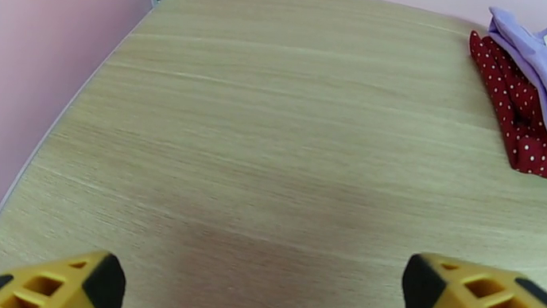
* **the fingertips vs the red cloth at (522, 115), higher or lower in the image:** Lower
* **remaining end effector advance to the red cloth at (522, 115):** 13.3 centimetres
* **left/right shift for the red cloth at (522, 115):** Right 22.6 centimetres
